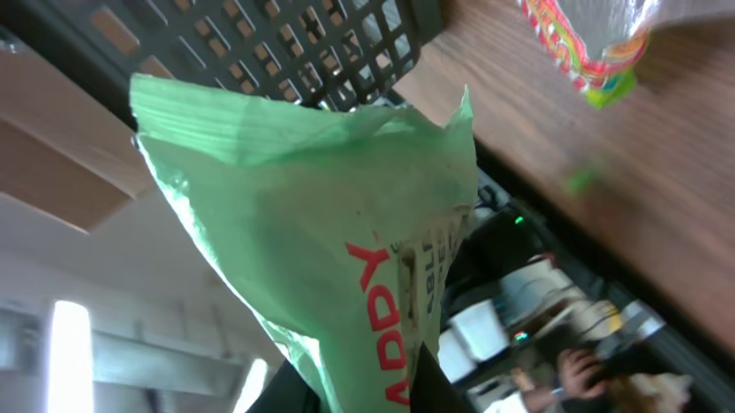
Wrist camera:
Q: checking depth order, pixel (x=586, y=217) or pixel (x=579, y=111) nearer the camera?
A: Pixel (x=579, y=111).
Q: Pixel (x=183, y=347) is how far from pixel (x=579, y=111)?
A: 291.4 cm.
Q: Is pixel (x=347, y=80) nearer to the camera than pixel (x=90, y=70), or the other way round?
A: Pixel (x=90, y=70).
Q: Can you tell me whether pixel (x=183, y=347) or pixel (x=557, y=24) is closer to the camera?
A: Pixel (x=557, y=24).
